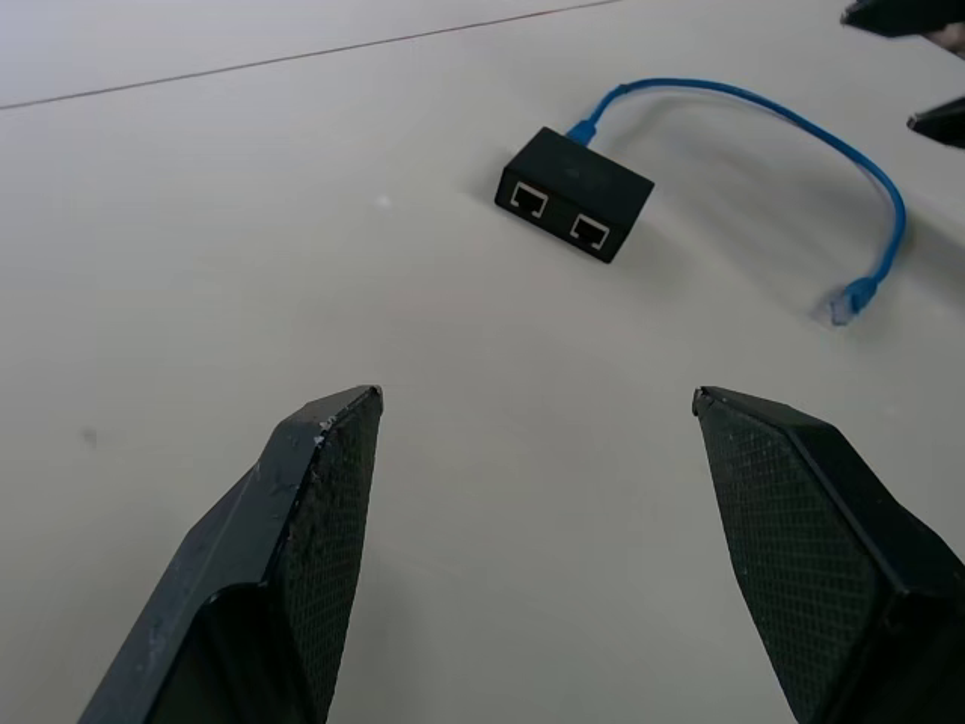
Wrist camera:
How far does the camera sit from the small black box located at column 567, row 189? approximately 0.227 m
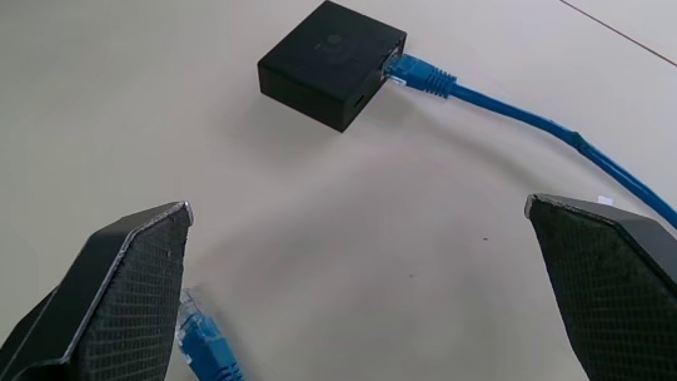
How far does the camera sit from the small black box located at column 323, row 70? approximately 0.205 m
